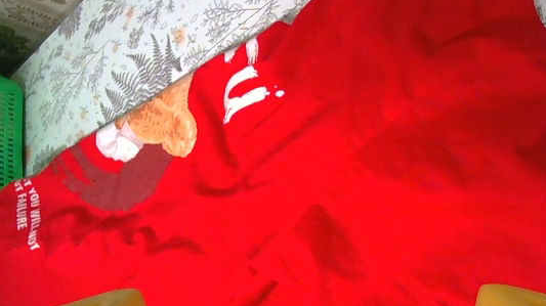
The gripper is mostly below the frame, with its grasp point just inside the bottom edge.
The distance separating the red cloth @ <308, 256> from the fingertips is 0.156 m.
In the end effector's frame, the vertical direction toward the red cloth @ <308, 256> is down.
